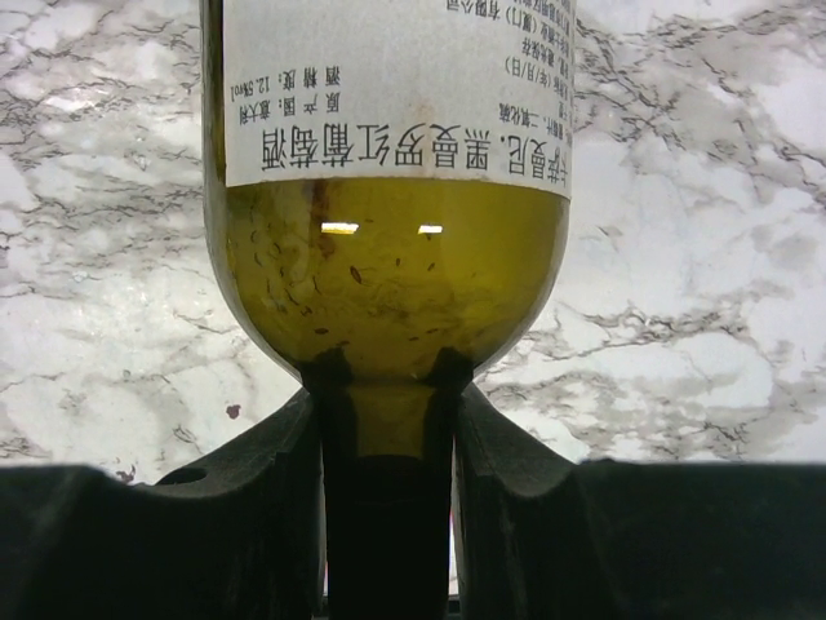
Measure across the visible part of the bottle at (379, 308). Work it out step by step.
Real size ≈ 7.0 cm
Edges: (231, 308), (541, 308)
Apparent size = 541 - 231 = 310 px
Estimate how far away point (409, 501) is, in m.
0.115
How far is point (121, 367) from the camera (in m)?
0.275
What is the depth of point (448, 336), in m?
0.102
